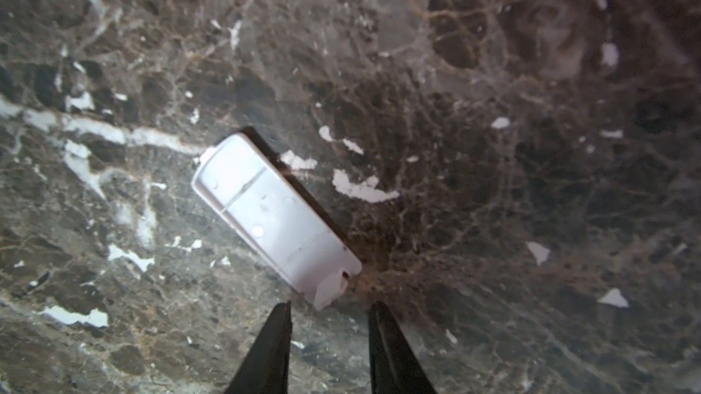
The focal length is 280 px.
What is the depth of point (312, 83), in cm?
8.2
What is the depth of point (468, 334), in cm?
9.7
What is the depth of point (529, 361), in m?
0.096
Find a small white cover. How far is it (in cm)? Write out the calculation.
Pixel: (239, 183)
Endpoints: (208, 151), (345, 288)
Apparent size = √((345 − 208)² + (288 − 151)²) = 194 px
Physical size ≈ 6.5 cm
Distance = focal length × physical size ÷ apparent size = 280 × 6.5 ÷ 194 = 9.4 cm
